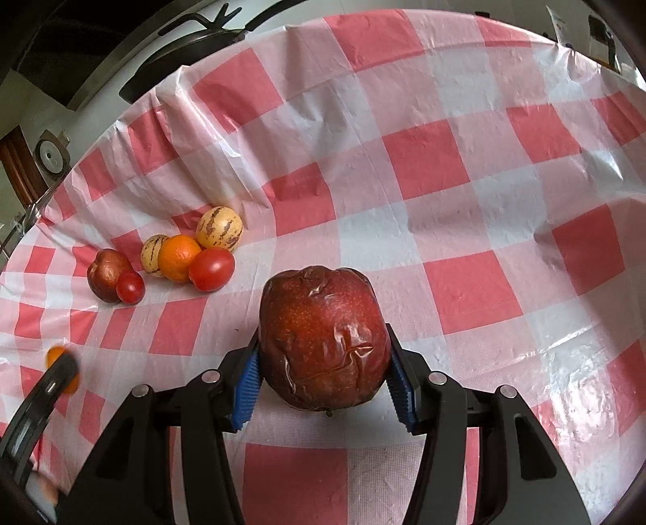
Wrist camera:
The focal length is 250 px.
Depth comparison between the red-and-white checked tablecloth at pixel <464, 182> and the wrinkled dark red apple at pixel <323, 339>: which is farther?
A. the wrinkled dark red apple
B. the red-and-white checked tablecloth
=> B
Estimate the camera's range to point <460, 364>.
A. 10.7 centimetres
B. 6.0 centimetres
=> A
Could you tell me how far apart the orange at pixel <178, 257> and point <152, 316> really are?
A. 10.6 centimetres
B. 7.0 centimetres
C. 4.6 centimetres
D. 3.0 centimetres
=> B
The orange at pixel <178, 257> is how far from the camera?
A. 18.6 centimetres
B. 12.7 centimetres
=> A
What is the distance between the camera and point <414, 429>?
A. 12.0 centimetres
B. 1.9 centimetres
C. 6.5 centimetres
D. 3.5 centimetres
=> C
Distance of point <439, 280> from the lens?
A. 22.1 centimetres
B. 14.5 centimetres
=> B
